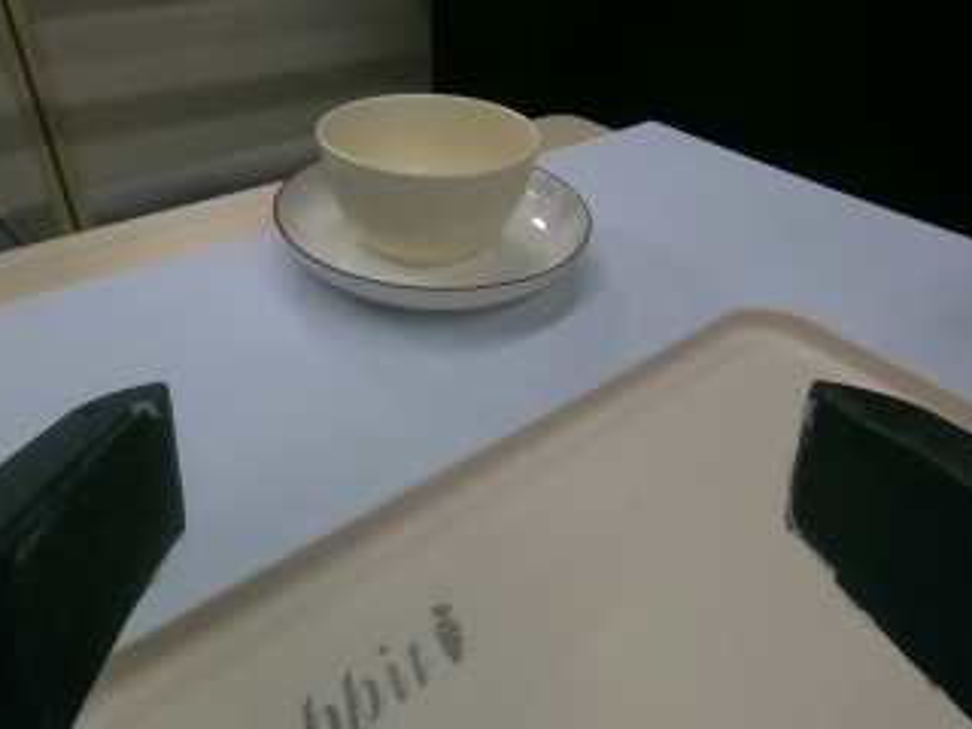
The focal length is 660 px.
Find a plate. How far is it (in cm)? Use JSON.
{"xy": [557, 238], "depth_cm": 38.2}
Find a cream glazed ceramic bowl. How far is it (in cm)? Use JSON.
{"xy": [426, 153], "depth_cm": 41.0}
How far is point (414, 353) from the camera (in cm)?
32.1
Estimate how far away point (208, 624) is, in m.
0.20
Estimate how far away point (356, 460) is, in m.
0.27
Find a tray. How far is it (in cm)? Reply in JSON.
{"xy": [584, 584], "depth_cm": 22.4}
